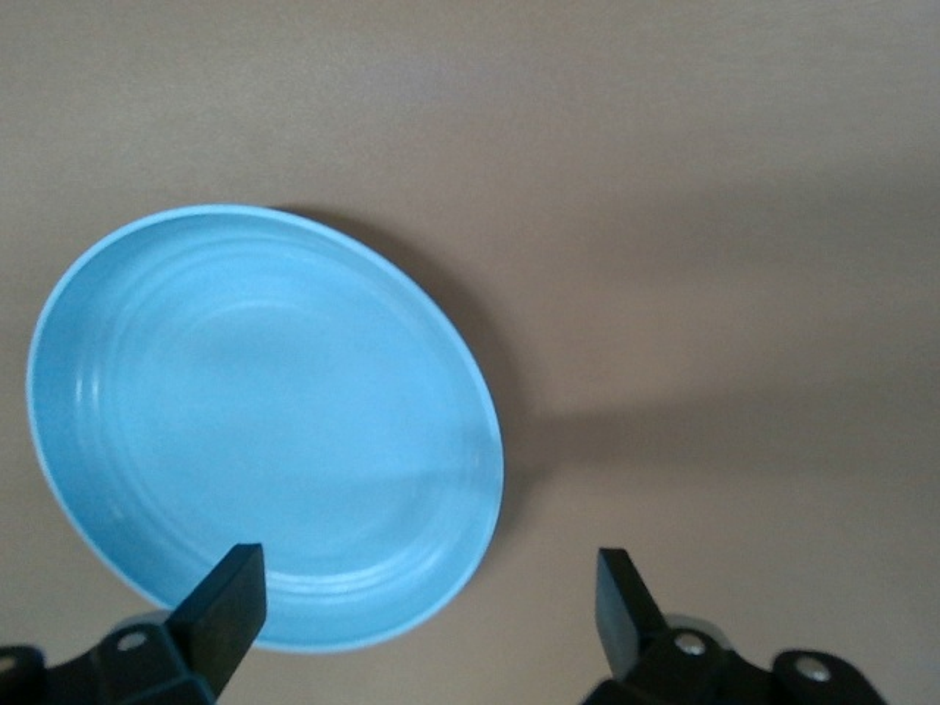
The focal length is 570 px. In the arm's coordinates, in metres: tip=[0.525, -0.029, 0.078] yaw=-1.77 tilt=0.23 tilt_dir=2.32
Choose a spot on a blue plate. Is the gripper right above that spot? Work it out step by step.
Blue plate: at (243, 381)
Where the gripper would land: (468, 451)
Error right in the image ~ -0.097 m
Error up in the image ~ 0.024 m
Image right, in the arm's axes = (cos(yaw), sin(yaw)) = (cos(-1.77), sin(-1.77)) = (-0.198, -0.980)
Image up, in the arm's axes = (-sin(yaw), cos(yaw)) = (0.980, -0.198)
Move = error right * image right + error up * image up = -0.097 * (-0.198, -0.980) + 0.024 * (0.980, -0.198) = (0.043, 0.090) m
Target = tip + move = (0.525, -0.029) + (0.043, 0.090) = (0.568, 0.061) m
Distance to move = sqrt(0.043**2 + 0.090**2) = 0.100 m
Lined up (within 0.02 m)? 0.100 >= 0.02, so no
